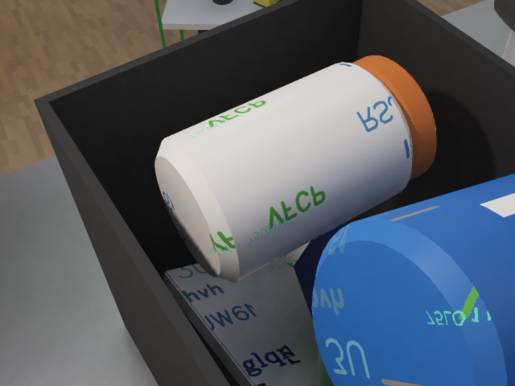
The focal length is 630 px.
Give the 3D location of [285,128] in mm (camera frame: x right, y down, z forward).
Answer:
(12, -28, 271)

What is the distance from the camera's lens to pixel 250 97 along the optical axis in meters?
0.373

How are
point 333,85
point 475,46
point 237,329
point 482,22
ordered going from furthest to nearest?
point 482,22 → point 237,329 → point 475,46 → point 333,85

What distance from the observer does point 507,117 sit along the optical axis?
1.025 ft

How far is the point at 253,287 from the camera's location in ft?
1.294

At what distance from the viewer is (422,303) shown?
0.187 m

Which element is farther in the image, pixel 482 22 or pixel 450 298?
pixel 482 22

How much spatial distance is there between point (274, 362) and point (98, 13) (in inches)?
78.97

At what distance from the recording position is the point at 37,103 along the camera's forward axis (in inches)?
11.68

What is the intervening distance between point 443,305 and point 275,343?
0.612ft

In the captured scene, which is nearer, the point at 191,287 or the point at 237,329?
the point at 237,329

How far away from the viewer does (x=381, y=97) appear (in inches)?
11.22

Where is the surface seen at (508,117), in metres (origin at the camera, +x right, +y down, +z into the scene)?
(0.124, -0.037, 0.312)

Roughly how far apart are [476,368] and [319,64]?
0.249 meters

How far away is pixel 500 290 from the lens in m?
0.181

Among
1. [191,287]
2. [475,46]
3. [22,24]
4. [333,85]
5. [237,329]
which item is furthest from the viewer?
[22,24]

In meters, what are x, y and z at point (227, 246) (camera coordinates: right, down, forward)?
(-0.012, 0.022, 0.260)

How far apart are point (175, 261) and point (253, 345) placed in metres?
0.111

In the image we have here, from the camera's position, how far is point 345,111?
0.279 m

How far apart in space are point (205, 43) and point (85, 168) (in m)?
0.100

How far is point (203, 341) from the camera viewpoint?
0.452 m

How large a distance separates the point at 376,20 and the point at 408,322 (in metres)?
0.225
